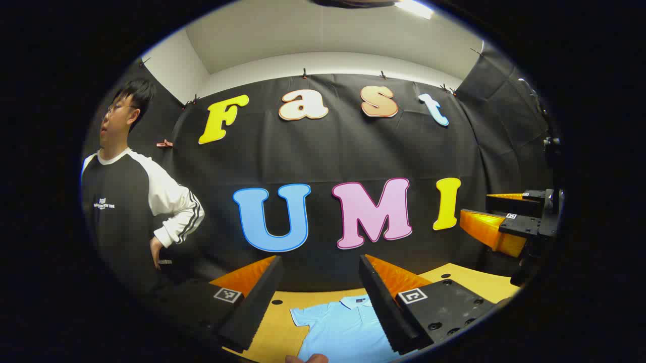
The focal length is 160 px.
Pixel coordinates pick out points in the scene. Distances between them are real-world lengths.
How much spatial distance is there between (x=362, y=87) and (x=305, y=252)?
1.02 metres

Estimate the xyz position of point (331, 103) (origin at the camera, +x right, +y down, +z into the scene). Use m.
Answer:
(0.028, -0.472, 0.737)

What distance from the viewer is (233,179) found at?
0.61 m

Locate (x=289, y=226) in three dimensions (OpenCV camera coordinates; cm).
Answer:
(-14.6, 19.1, 62.8)

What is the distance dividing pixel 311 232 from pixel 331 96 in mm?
767

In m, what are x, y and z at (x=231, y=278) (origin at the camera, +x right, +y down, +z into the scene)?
(-0.069, 0.077, 0.085)

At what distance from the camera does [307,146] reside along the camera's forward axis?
2.177ft

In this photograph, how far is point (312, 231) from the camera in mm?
633

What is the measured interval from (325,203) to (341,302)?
54.3 centimetres

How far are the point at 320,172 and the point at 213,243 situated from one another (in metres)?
0.64

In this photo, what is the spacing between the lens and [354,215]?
0.65 meters

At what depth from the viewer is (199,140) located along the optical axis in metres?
0.61

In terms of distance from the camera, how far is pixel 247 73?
77.9 centimetres

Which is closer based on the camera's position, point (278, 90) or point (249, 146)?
point (249, 146)

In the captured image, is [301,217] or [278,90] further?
[278,90]

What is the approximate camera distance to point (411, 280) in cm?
8.3

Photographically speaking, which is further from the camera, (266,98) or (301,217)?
(266,98)

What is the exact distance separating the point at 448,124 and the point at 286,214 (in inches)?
42.11

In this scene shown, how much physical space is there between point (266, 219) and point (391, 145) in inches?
25.78

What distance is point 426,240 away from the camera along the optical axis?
669 millimetres

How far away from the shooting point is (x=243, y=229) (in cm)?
60.8
